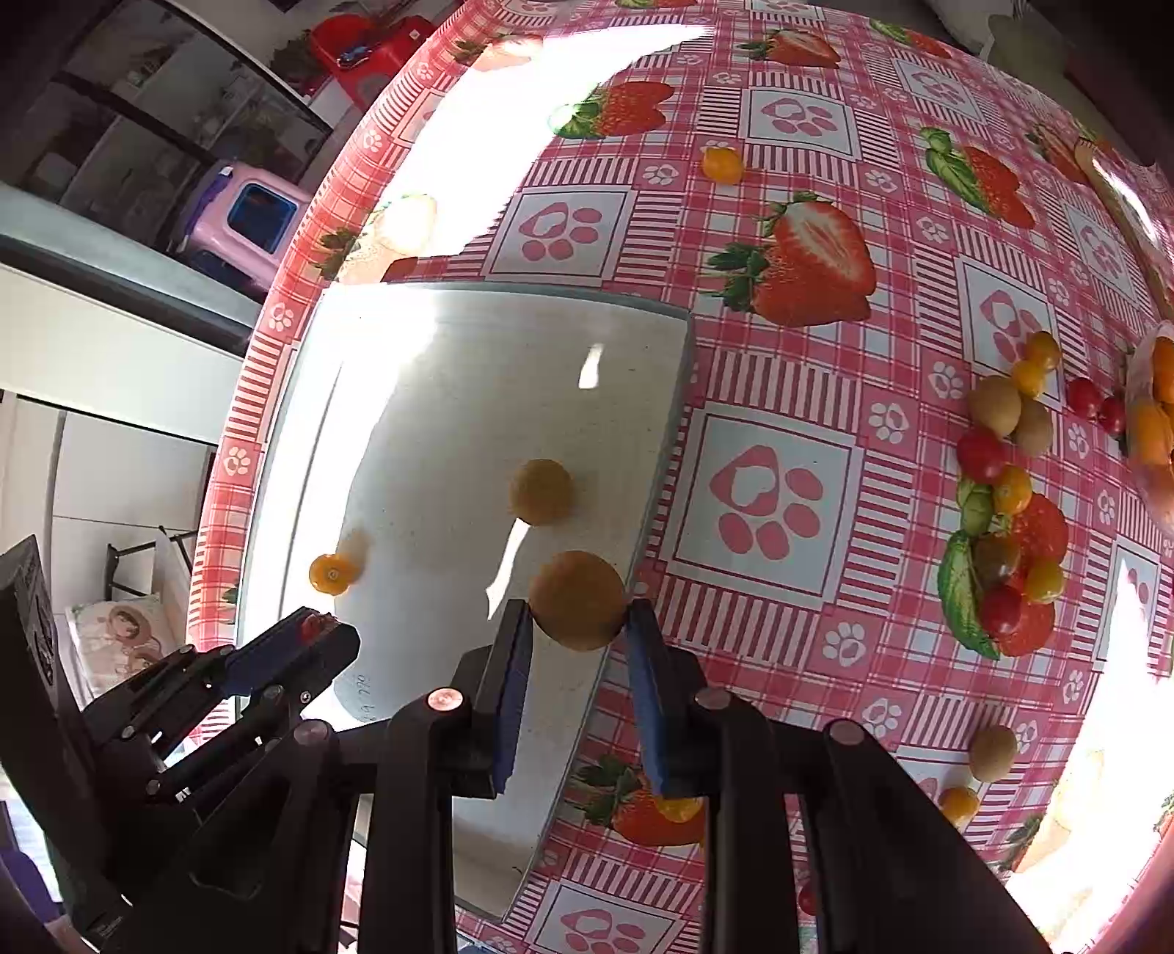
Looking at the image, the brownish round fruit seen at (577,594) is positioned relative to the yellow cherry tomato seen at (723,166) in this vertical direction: down.
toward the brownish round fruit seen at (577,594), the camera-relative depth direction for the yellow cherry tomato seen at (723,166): closer
